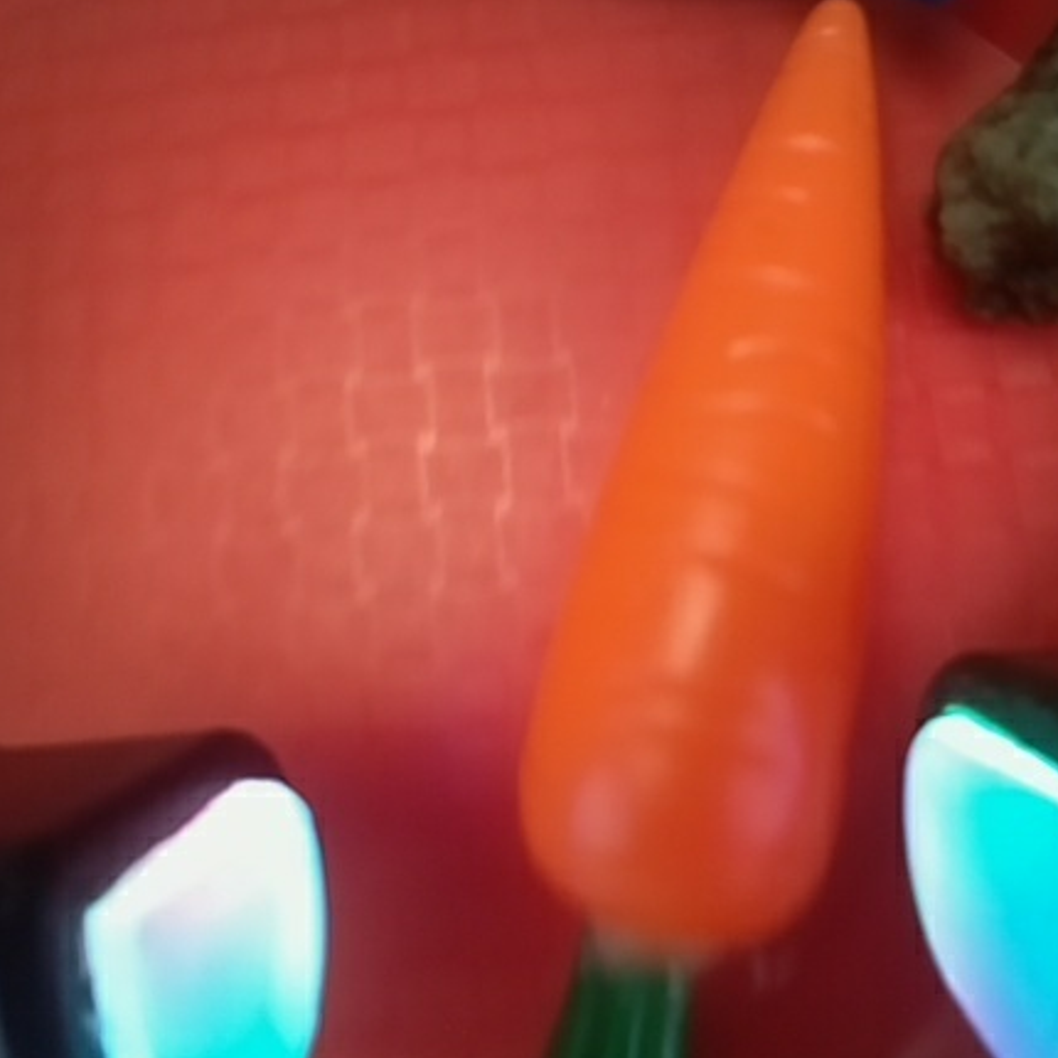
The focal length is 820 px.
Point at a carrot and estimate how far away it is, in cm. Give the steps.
Pixel: (734, 510)
Endpoints: (594, 521), (870, 558)
Size in the image = √((870 - 594)² + (558 - 521)²) = 278 px
True size ≈ 2.6 cm
Depth = focal length × true size / size in the image = 820 × 2.6 / 278 = 7.7 cm
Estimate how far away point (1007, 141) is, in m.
0.07
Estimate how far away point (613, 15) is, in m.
0.10
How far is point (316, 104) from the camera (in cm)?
9.9
